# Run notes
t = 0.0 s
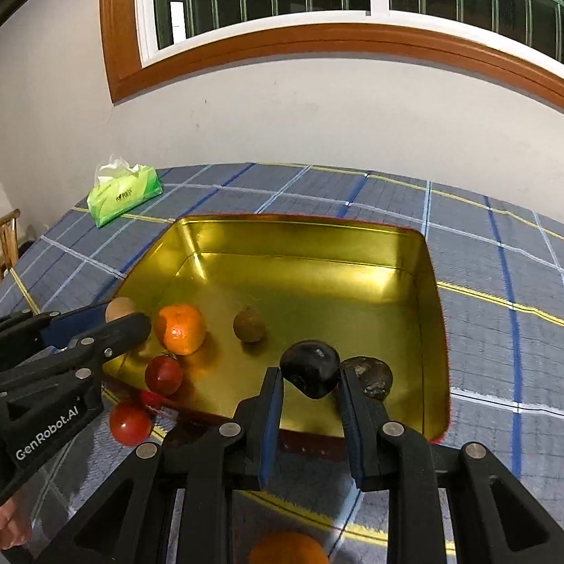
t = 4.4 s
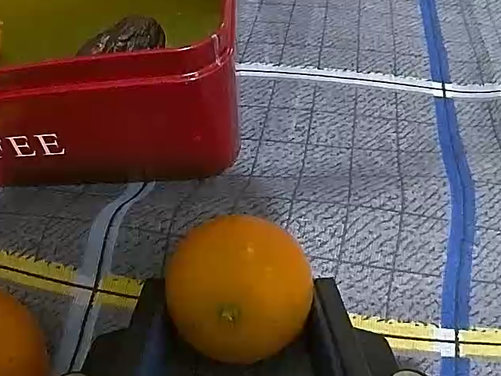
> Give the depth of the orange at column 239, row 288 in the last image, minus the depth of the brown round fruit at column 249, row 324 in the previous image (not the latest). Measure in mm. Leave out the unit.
-98
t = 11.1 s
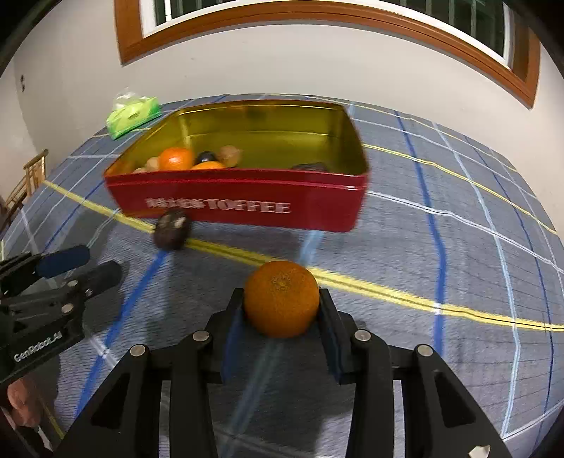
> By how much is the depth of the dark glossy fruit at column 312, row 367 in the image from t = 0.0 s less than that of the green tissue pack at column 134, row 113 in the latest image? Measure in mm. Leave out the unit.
239
